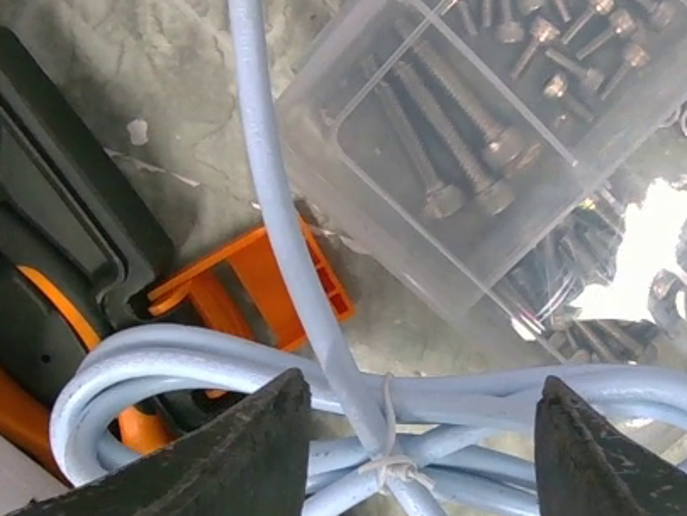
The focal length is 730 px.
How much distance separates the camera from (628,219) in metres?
0.210

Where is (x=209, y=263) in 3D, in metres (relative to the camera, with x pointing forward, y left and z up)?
(0.213, 0.036, -0.002)

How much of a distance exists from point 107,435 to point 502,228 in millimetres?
122

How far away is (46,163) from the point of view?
19.5cm

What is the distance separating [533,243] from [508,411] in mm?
68

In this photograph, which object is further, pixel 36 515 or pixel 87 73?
pixel 87 73

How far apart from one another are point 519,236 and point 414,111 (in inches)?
1.90

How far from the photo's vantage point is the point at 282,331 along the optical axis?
0.740 ft

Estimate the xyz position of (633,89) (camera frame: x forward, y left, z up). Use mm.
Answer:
(200, -82, 48)

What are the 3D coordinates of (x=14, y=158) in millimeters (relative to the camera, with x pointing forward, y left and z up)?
(199, 81, 24)

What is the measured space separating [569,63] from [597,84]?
0.010 metres

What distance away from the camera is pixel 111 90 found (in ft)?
0.719

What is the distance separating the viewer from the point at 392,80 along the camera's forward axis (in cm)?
20.8

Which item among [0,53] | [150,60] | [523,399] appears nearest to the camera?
[523,399]

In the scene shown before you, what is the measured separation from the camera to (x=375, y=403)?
16.5 centimetres

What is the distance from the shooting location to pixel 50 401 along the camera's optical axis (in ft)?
0.749

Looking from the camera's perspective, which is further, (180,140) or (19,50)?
(180,140)

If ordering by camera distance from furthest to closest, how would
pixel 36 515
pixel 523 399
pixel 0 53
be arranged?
pixel 0 53 → pixel 523 399 → pixel 36 515

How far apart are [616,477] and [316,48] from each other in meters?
0.154

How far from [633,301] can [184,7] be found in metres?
0.155

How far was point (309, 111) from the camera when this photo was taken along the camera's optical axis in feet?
0.700

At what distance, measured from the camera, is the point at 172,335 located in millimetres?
189
